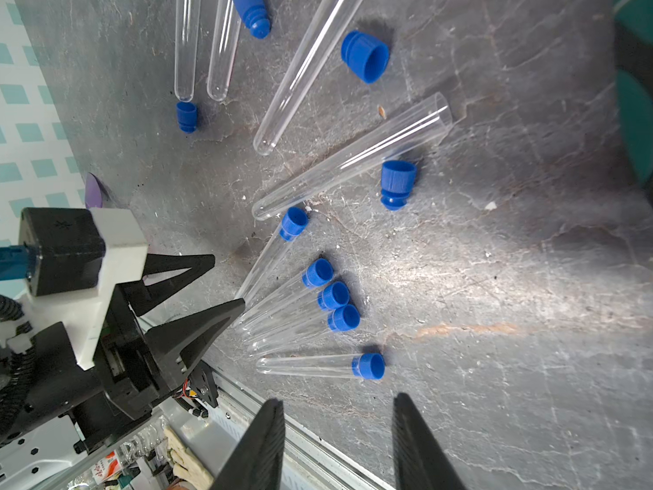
Along the approach direction, how far is the blue stopper near (366, 53) past the fingertips? Reply in plain English. Answer: 3.5 inches in the pointing direction.
Along the approach direction, how far is the test tube near (421, 125) past the fingertips? Reply in plain English. Answer: 3.3 inches in the pointing direction.
Up or down, going by the wrist camera, to point the end effector at the test tube near (421, 125)? Reply in plain English. Answer: I'd say up.
lateral/vertical alignment correction for the blue stopper near (366, 53)
Reply in plain English. Answer: Roughly 0.5 inches right and 4.1 inches up.
Determine the left-right offset of the test tube near (421, 125) from the fingertips. Reply in plain English. Answer: Estimate: 1.5 inches right.
